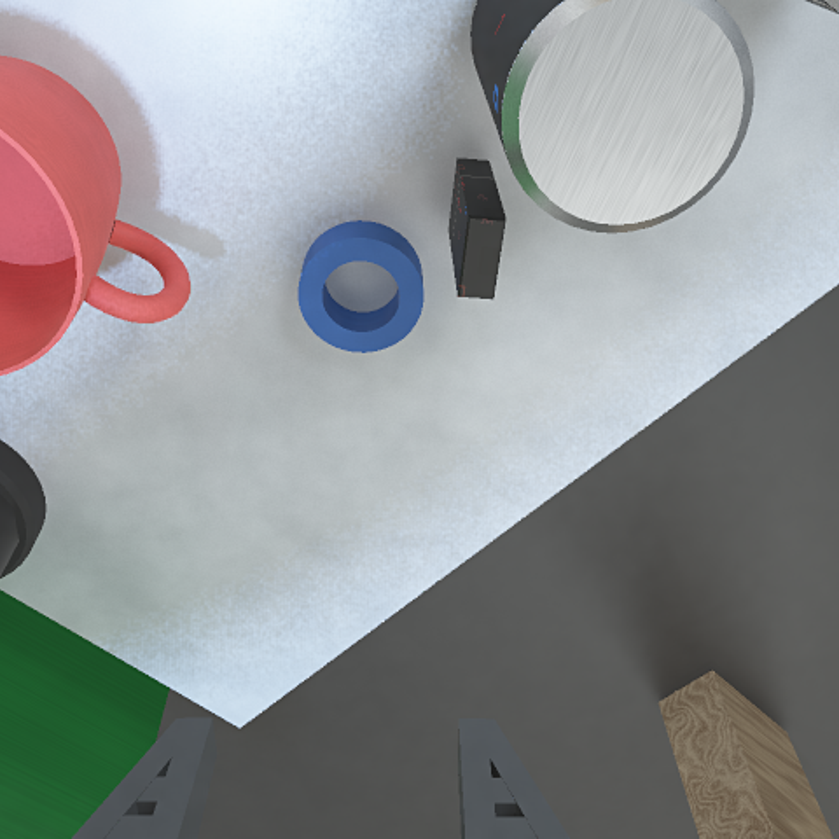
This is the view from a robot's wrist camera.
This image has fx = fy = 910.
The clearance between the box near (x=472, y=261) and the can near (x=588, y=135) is 2.0cm.
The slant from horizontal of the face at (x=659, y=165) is 0 degrees.
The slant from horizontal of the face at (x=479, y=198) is 90 degrees.
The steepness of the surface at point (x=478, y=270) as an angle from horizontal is 0 degrees.
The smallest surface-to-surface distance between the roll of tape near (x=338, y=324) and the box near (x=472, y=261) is 1.7cm.
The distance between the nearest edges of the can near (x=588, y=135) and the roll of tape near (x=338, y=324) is 6.6cm.
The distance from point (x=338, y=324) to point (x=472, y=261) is 8.5cm.
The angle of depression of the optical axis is 57 degrees.
